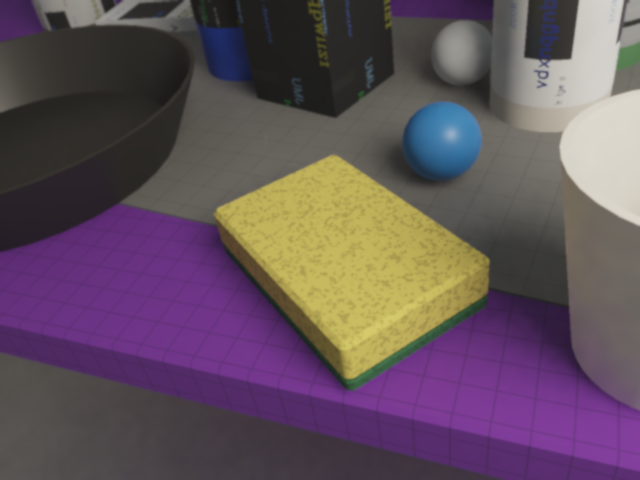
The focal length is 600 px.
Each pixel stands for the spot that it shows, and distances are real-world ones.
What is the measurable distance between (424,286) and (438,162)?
92 millimetres

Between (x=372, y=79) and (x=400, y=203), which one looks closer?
(x=400, y=203)

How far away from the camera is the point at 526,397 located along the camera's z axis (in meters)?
0.211

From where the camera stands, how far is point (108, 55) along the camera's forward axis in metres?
0.453

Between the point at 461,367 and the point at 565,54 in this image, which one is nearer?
the point at 461,367

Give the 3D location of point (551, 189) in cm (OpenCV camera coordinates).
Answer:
(11.4, -2.5, 29.7)

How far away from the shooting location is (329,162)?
0.971 feet

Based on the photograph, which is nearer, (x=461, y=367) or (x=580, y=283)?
(x=580, y=283)

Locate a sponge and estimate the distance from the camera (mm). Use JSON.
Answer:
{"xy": [352, 267], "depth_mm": 235}

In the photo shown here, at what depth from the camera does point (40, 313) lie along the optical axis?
28.0 cm

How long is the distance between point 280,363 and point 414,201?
11.5 centimetres

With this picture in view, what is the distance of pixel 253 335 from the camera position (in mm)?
251

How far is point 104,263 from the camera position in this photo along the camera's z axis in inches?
11.93

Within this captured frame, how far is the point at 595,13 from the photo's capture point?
29.6 centimetres

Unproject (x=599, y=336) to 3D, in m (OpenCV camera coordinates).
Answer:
(0.089, 0.031, 0.191)

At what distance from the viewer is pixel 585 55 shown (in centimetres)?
30.9

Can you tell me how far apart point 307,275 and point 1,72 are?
1.155 feet

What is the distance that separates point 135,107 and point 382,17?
7.22 inches
